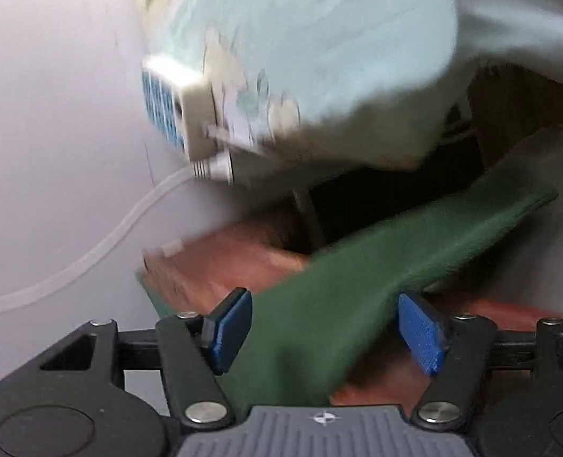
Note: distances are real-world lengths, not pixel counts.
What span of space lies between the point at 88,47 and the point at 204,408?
0.589 m

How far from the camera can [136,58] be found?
0.526 meters

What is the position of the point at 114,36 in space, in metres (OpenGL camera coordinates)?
(-0.257, 0.280, -0.508)

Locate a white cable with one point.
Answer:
[107,245]

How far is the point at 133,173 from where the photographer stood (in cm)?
54.3

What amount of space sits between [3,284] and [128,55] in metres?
0.378

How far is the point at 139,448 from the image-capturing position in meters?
0.048

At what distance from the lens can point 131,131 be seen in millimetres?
537

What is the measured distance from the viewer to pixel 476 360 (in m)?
0.070

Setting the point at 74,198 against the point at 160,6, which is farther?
the point at 74,198

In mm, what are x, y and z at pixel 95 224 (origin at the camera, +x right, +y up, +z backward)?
(-266, 3, -523)

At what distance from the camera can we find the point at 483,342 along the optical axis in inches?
3.01

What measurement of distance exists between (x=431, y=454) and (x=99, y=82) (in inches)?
23.38

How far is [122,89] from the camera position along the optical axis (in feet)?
1.716

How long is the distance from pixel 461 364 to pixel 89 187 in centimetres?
54.8

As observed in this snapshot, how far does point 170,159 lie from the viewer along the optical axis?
1.853 ft

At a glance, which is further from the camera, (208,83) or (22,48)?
(22,48)
